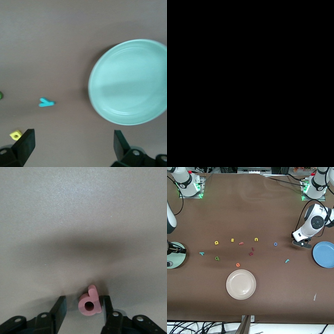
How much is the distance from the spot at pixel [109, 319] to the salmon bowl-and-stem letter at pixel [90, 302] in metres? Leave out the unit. 0.049
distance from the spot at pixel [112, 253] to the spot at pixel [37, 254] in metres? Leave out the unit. 0.077
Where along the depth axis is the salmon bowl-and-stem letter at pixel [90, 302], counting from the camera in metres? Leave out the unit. 0.153
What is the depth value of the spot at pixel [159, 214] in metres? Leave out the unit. 0.131
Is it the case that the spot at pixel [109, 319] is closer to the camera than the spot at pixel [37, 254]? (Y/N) Y
